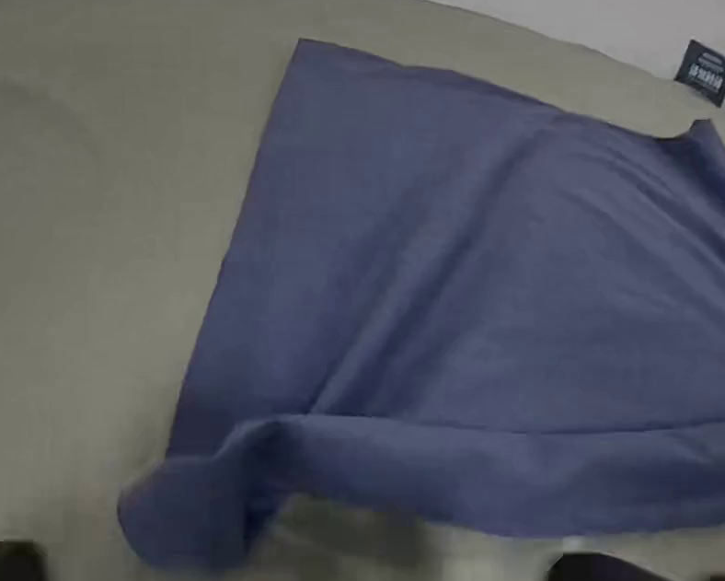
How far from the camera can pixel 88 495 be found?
15.5 centimetres

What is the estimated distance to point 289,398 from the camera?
20.4cm

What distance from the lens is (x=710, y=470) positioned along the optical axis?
0.211 m

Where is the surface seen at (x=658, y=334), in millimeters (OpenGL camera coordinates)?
(174, -23, -277)

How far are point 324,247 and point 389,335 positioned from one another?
0.067 m

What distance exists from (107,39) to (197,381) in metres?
0.429

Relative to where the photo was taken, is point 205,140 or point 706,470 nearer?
point 706,470

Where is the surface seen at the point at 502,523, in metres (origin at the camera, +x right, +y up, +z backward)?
(0.054, -0.085, -0.177)

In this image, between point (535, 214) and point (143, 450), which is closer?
point (143, 450)

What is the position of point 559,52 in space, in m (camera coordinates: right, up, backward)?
(0.362, 0.427, -0.848)

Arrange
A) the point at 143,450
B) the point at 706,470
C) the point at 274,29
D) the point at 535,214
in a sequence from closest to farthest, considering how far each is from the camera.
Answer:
the point at 143,450 → the point at 706,470 → the point at 535,214 → the point at 274,29

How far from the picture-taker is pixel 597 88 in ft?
2.325

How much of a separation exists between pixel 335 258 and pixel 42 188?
0.178 meters

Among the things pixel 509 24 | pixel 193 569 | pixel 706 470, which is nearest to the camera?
pixel 193 569

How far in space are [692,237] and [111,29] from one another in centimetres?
58.4

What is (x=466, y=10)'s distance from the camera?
94.8 cm

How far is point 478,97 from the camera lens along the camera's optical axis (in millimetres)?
446

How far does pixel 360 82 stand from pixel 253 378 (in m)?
0.310

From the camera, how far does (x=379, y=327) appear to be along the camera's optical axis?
23.4 centimetres

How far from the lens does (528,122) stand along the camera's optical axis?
0.425 metres

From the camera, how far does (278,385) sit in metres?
0.207

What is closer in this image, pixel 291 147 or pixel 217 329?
pixel 217 329

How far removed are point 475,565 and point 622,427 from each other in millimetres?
104
